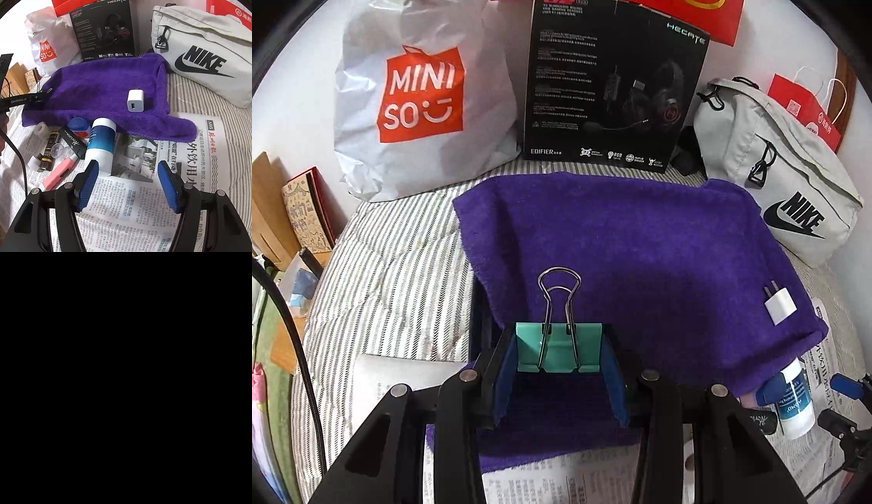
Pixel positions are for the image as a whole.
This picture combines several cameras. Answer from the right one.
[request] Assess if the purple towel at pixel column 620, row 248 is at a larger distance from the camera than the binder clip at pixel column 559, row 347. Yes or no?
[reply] yes
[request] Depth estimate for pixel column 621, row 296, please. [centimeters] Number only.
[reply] 17.4
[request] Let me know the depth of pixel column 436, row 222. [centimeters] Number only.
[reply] 21.3
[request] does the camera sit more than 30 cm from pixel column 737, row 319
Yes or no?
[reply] no
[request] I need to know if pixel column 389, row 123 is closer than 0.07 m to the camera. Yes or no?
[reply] no
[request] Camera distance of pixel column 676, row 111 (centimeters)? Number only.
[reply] 22.8
